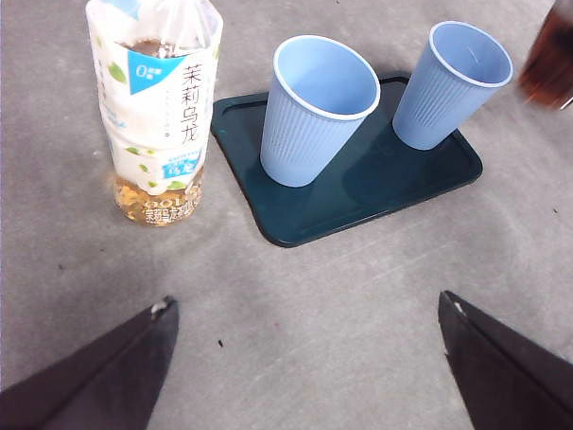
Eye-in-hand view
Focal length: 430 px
[request] To bring the blue cup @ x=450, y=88 into the middle of the view after focusing on the pale oolong bottle @ x=154, y=26, should I tell the operator to pan right or left?
[reply] Right.
[request] If the blue cup tows the pale oolong bottle @ x=154, y=26 behind it, which way is the pair heading in the image, right or left?
[reply] Right.
